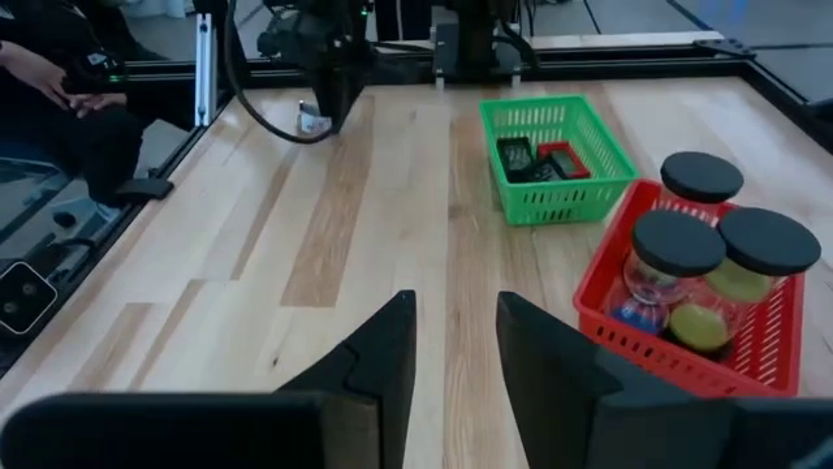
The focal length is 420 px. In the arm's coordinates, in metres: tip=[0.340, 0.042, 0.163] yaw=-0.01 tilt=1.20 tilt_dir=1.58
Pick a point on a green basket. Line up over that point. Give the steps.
Green basket: pixel (556, 117)
Spot straight below the gripper: below the image
Error right in the image: about 0.134 m
Error up in the image: about 0.359 m
Image right, in the arm's axes = (cos(yaw), sin(yaw)) = (cos(-0.01), sin(-0.01)) = (1.000, -0.010)
Image up, in the arm's axes = (-sin(yaw), cos(yaw)) = (0.010, 1.000)
Move = error right * image right + error up * image up = 0.134 * (1.000, -0.010) + 0.359 * (0.010, 1.000) = (0.138, 0.358) m
Goal = tip + move = (0.340, 0.042) + (0.138, 0.358) = (0.478, 0.400) m
Length of the move = sqrt(0.138^2 + 0.358^2) = 0.384 m
Lined up already (within 0.02 m)? 0.384 >= 0.02, so no
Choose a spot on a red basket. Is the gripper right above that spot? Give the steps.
Red basket: pixel (690, 369)
Spot straight below the gripper: below the image
Error right in the image: about 0.137 m
Error up in the image: about 0.058 m
Image right, in the arm's axes = (cos(yaw), sin(yaw)) = (cos(-0.01), sin(-0.01)) = (1.000, -0.010)
Image up, in the arm's axes = (-sin(yaw), cos(yaw)) = (0.010, 1.000)
Move = error right * image right + error up * image up = 0.137 * (1.000, -0.010) + 0.058 * (0.010, 1.000) = (0.138, 0.057) m
Goal = tip + move = (0.340, 0.042) + (0.138, 0.057) = (0.478, 0.099) m
Length of the move = sqrt(0.138^2 + 0.057^2) = 0.149 m
Lined up (within 0.02 m)? 0.149 >= 0.02, so no
